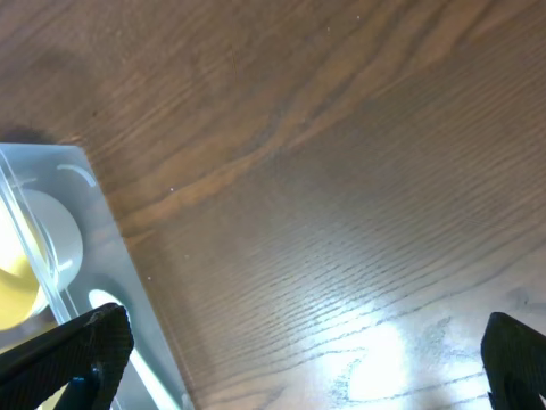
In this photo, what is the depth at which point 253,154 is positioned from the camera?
30.1cm

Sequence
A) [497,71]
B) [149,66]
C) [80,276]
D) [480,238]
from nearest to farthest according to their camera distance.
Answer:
[497,71] → [480,238] → [149,66] → [80,276]

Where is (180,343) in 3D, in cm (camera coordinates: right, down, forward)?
(-8.6, 13.0, 35.4)

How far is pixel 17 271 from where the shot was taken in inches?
13.28

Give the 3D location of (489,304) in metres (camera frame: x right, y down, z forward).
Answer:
(0.169, 0.078, 0.274)

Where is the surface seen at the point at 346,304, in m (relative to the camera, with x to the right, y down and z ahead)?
(0.062, 0.083, 0.305)

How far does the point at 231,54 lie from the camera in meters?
0.290

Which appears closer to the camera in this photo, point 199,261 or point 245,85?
point 245,85

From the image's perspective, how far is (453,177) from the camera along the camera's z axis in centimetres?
26.4

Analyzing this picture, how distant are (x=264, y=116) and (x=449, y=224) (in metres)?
0.166

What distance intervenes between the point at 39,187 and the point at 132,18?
0.154 meters

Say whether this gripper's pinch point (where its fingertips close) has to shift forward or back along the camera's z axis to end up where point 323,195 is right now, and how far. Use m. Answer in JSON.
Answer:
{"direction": "forward", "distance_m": 0.198}

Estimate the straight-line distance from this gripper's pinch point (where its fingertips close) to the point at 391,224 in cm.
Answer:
20.8

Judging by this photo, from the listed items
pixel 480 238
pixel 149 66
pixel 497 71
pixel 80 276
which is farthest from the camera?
pixel 80 276

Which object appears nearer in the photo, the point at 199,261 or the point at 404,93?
the point at 404,93

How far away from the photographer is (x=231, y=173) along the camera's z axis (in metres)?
0.309

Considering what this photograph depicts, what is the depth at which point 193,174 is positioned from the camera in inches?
12.51

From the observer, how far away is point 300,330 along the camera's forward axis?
12.60 inches

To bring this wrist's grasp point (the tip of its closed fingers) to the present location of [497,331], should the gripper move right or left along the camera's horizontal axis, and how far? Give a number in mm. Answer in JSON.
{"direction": "right", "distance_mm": 46}

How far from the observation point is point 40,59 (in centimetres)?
33.4

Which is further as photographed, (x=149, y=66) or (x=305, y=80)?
(x=149, y=66)

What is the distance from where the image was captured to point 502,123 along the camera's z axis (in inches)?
9.82

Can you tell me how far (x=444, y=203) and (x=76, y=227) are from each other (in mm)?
312

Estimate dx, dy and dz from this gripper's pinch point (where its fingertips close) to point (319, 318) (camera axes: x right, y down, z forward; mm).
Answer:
(33, 62, 219)

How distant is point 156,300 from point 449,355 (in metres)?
0.262

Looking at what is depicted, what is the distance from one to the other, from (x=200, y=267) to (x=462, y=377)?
239 mm

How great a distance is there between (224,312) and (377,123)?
209 millimetres
